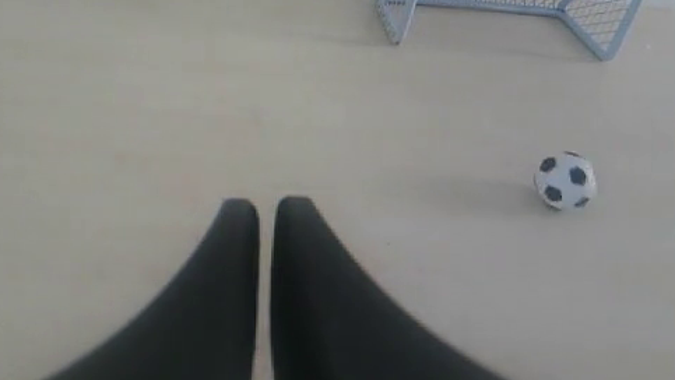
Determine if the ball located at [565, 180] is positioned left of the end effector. No.
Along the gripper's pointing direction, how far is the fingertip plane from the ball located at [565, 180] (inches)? ~10.6 inches.
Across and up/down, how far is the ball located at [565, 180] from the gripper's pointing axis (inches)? 6.9 inches to the right; 4.7 inches down.
